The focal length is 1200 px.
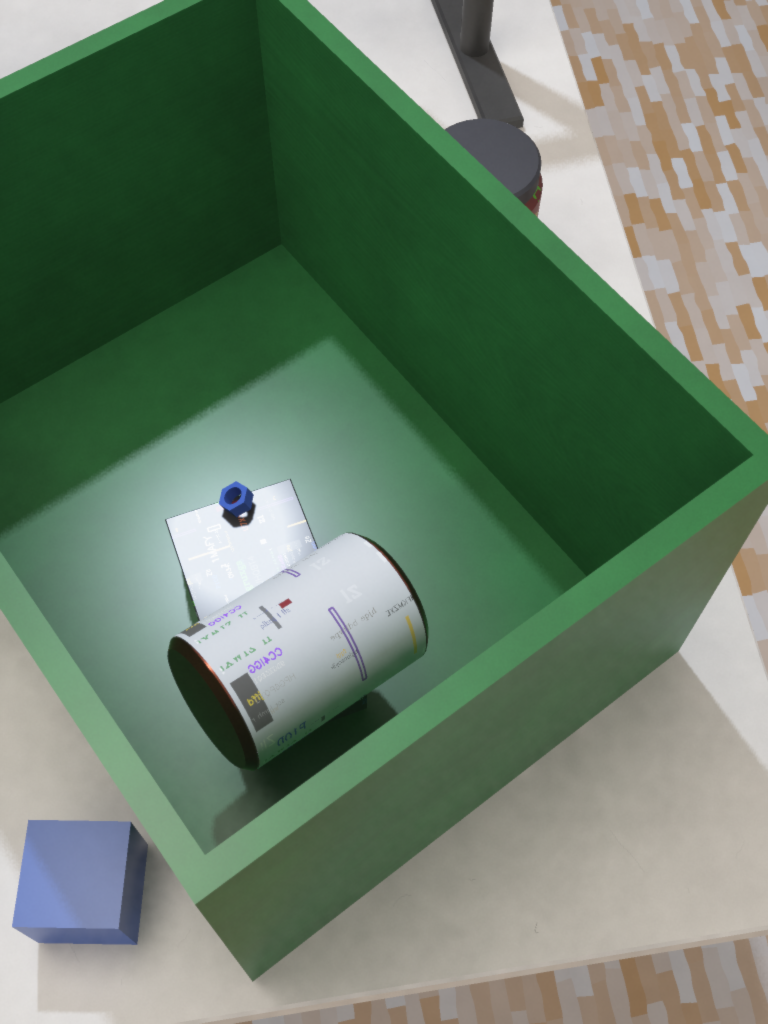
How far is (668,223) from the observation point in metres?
1.826

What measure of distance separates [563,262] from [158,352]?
334 mm

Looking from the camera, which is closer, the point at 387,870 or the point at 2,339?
the point at 387,870

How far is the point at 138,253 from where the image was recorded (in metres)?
0.751

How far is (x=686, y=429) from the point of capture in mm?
538

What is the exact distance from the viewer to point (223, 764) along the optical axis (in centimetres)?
66.3

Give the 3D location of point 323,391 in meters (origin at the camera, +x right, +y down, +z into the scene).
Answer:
(-0.039, -0.078, 0.779)

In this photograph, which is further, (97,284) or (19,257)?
(97,284)

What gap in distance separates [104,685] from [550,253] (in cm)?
34.7

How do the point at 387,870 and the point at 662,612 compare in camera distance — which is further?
the point at 387,870

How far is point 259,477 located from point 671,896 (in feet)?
1.122

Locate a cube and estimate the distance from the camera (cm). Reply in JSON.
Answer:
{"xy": [81, 882], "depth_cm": 58.5}

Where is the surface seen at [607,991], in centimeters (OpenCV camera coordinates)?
(24.5, 52.6, 131.1)

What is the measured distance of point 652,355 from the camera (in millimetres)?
529

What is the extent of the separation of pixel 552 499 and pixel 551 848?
196mm

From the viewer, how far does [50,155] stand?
0.648m

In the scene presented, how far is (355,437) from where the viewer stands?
0.763 meters

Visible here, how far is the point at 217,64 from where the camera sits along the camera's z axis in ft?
2.218

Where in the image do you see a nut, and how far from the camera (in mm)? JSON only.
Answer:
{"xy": [233, 493], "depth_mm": 665}
